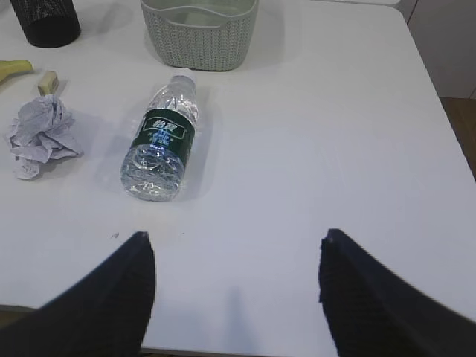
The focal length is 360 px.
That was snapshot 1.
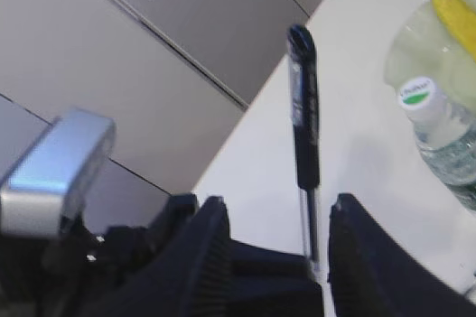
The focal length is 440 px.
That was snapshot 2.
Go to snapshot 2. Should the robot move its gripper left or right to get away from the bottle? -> left
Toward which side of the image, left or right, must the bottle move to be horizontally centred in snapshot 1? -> right
